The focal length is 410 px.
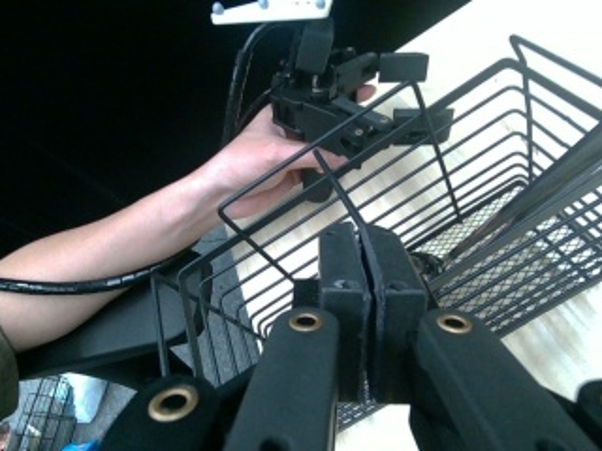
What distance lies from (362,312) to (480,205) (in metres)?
0.220

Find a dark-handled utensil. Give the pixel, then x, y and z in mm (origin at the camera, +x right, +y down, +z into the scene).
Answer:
(572, 151), at (104, -28, 153)

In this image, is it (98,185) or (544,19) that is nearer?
(544,19)

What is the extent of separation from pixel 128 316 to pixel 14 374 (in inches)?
4.98

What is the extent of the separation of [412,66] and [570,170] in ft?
0.698

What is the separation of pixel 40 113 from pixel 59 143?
0.091m

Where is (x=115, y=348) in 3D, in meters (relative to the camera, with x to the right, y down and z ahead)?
(-0.151, 0.101, 0.338)

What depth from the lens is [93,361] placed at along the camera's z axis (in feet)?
1.149

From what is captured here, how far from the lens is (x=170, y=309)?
0.339m

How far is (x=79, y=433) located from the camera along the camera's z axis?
1163mm

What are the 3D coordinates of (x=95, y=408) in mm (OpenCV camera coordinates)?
(-583, 521, 1171)

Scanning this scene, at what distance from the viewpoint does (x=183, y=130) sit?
1.123 meters

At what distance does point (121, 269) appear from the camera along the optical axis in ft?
1.122

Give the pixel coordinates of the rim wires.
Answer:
(347, 200)

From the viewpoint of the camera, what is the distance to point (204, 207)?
326 mm

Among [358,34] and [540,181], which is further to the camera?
[358,34]

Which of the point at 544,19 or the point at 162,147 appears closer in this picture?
the point at 544,19

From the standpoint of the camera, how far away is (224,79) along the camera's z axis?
1.046m

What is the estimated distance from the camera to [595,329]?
0.746 feet
